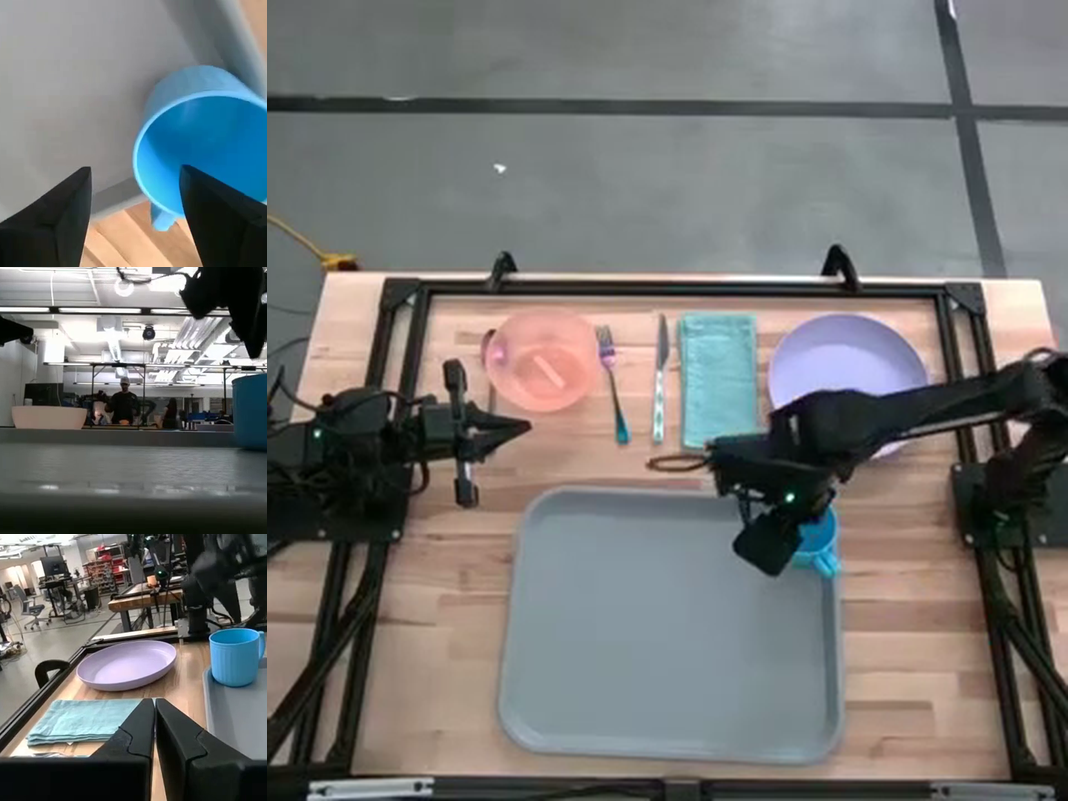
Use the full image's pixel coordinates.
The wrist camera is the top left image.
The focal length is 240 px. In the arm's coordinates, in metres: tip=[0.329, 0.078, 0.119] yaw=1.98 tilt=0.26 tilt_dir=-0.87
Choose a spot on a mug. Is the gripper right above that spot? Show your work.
Mug: at (215, 141)
Where the gripper would land: (157, 99)
Offset right in the image ≈ 0.053 m
Offset up in the image ≈ -0.031 m
Image right, in the arm's axes = (cos(yaw), sin(yaw)) = (cos(1.98), sin(1.98)) = (-0.398, 0.917)
Image up, in the arm's axes = (-sin(yaw), cos(yaw)) = (-0.917, -0.398)
Move = offset right · image right + offset up · image up = 0.053 · (-0.398, 0.917) + (-0.031) · (-0.917, -0.398) = (0.007, 0.061) m
New position = tip + move = (0.329, 0.078) + (0.007, 0.061) = (0.336, 0.139) m
Distance to move = √(0.007² + 0.061²) = 0.061 m
Lined up (within 0.02 m)? 0.061 ≥ 0.02, so no
